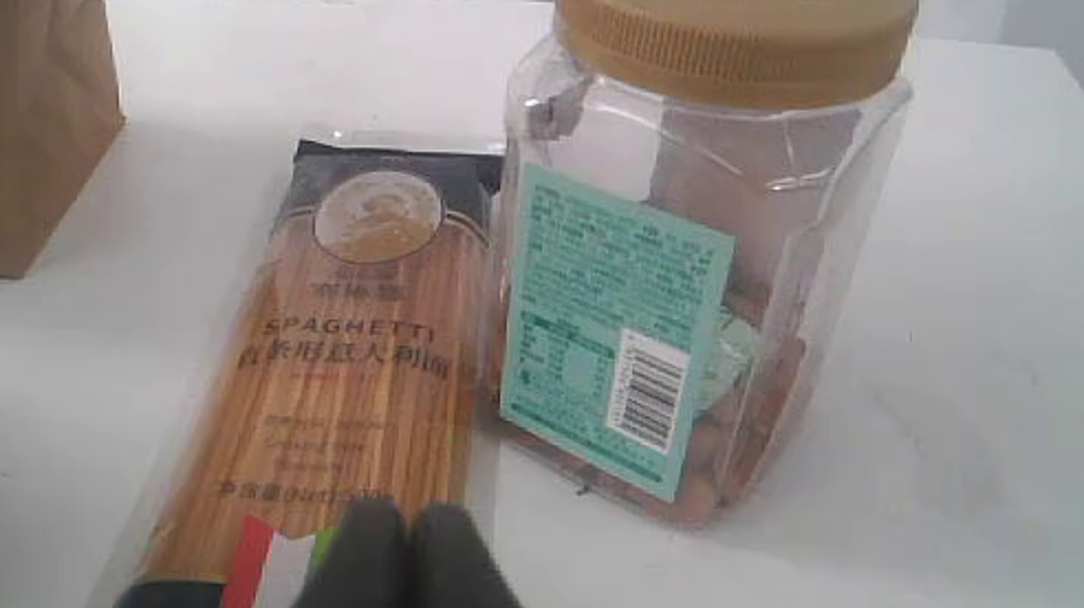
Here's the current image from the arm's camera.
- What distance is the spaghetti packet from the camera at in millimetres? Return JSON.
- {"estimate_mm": 347}
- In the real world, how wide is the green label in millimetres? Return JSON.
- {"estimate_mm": 64}
